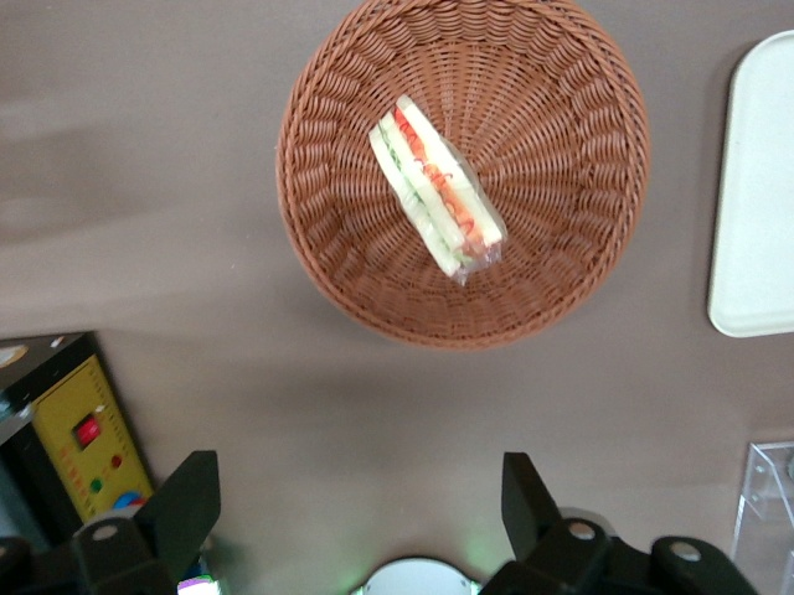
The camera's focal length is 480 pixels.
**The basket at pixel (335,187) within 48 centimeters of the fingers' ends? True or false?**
true

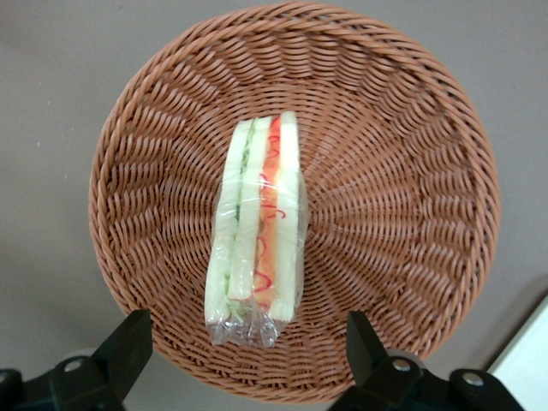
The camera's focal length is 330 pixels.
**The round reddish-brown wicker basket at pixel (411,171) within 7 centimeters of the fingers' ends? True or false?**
false

